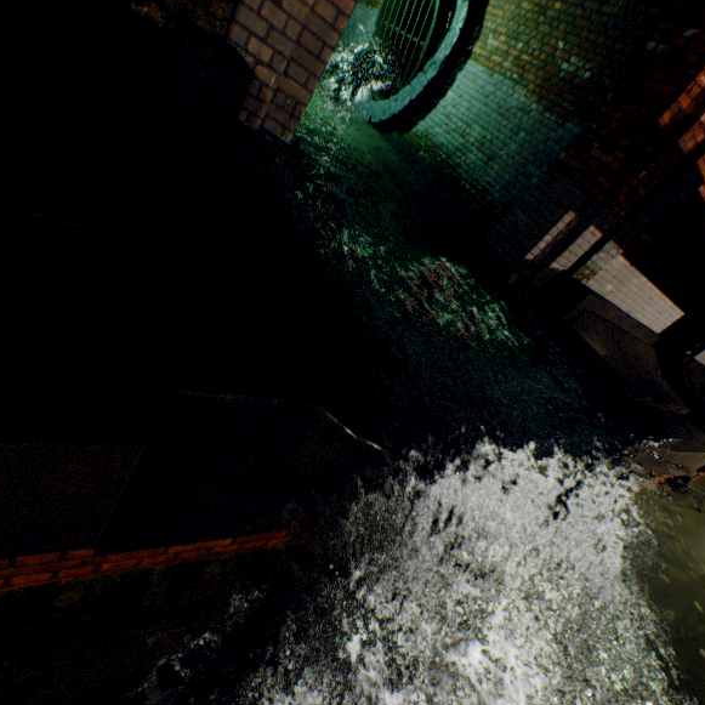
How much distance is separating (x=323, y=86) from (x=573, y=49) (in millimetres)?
6800

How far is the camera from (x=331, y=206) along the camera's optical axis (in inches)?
175

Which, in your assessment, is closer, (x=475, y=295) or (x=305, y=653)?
(x=475, y=295)

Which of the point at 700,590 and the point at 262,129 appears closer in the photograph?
the point at 262,129

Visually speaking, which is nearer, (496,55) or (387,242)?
(387,242)

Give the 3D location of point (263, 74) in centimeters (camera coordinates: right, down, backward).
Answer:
(-54, -171, -242)

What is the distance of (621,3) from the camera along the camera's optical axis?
15.9 ft

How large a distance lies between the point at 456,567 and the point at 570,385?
13.4 feet

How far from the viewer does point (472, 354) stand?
12.6ft

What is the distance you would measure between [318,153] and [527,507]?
18.6 feet

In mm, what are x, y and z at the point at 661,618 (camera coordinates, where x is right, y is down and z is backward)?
(5873, 5044, -7277)

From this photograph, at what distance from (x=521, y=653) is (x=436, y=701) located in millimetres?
2619

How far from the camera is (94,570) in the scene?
5.79 ft

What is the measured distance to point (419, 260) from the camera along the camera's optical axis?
16.4 feet

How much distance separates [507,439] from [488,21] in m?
7.26

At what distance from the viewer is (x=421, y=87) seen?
743cm

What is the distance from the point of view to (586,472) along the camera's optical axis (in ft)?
11.7

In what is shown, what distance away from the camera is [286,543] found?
2.41 m

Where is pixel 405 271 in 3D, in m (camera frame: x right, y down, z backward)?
(0.60, -0.90, -4.34)

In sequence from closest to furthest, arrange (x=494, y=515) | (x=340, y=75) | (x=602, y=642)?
(x=494, y=515) → (x=602, y=642) → (x=340, y=75)

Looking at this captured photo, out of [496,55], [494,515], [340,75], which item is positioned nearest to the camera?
[494,515]

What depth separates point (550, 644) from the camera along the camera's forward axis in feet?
27.1

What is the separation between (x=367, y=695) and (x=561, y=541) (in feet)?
22.2
